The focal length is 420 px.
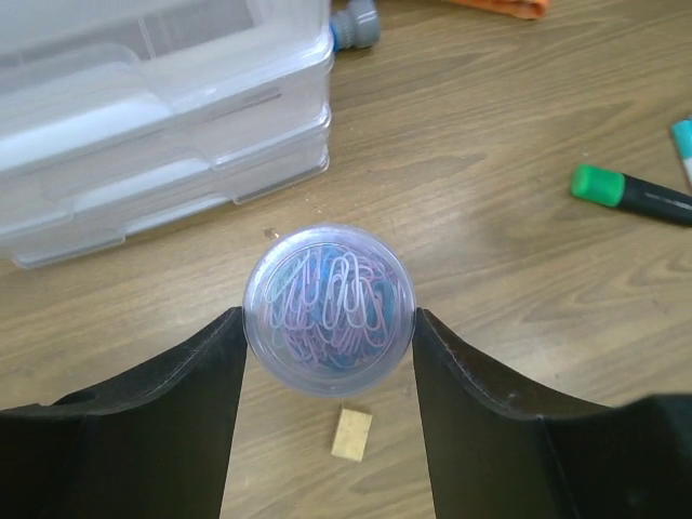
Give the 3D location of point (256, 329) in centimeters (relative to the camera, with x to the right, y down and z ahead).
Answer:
(-3.1, 2.2, 14.3)

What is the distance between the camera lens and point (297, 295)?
0.147 metres

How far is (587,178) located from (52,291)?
401 millimetres

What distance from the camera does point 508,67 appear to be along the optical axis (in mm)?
340

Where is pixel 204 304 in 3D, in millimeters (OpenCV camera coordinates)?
(-104, 29, 305)

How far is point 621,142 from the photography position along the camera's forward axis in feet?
1.113

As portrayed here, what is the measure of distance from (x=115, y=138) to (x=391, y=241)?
196 millimetres

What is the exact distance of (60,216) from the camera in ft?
0.775

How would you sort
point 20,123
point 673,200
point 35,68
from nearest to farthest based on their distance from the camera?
point 35,68 → point 20,123 → point 673,200

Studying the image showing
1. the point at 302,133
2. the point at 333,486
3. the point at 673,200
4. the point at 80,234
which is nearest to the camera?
the point at 302,133

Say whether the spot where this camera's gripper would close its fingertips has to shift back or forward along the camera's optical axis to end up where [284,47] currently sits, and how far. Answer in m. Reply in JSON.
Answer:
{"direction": "forward", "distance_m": 0.021}

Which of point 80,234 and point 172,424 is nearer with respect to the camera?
point 172,424

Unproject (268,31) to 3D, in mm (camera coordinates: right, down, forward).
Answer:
(-30, -88, 158)

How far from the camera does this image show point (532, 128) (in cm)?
33.6

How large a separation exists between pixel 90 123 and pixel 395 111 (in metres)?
0.223

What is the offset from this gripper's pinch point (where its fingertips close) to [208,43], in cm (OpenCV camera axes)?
(-4.4, -9.8, 0.2)

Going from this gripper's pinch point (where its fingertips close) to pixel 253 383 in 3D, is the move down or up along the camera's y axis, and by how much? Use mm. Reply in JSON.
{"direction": "down", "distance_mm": 66}

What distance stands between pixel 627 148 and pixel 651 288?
0.113m

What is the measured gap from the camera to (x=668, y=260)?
1.086 feet

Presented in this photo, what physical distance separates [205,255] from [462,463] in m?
0.264

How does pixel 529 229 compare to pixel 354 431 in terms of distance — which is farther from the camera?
pixel 529 229

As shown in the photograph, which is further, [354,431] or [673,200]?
[673,200]

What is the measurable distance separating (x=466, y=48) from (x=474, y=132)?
0.071 m

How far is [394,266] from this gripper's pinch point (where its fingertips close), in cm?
2.9

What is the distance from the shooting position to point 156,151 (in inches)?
8.05

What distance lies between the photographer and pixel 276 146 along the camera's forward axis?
0.251m

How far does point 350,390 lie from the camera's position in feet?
0.488
